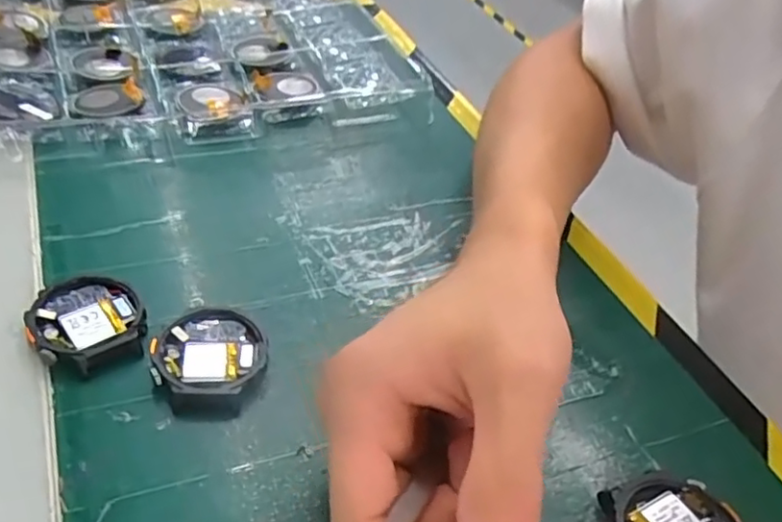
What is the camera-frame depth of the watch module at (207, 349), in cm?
27.3
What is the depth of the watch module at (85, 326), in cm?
27.9
